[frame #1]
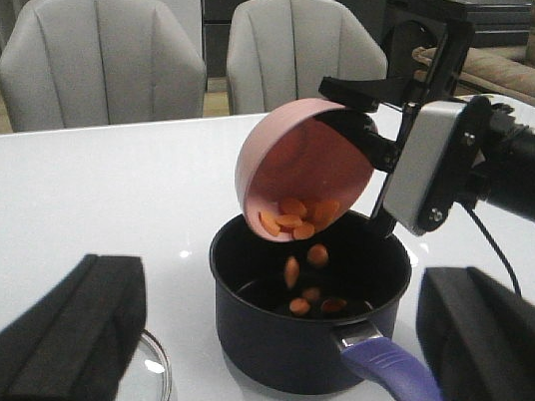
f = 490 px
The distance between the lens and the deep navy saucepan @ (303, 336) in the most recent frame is 35.6 centimeters.
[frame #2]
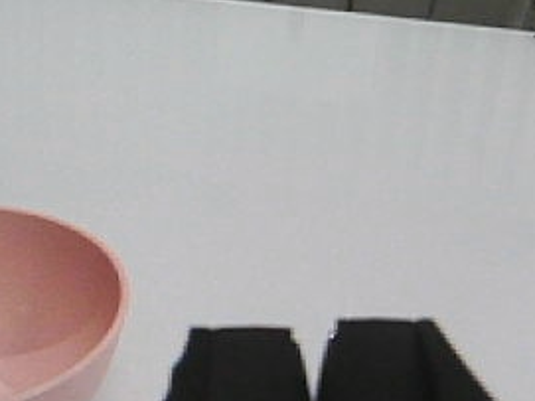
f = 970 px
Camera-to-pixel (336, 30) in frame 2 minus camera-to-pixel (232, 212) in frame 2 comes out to 30.0 centimeters.
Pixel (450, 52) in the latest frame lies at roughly 81.1 centimeters from the camera.
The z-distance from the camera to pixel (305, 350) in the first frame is 36.4 centimeters.
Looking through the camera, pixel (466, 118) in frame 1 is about 23.5 centimeters away.
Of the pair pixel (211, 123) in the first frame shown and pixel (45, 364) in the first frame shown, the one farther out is pixel (211, 123) in the first frame shown.
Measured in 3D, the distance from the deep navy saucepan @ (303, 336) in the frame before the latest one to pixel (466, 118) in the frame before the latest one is 19.6 centimeters.
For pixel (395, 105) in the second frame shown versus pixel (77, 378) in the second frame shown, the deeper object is pixel (395, 105) in the second frame shown.
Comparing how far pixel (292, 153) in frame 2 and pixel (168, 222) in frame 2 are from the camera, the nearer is pixel (168, 222) in frame 2.
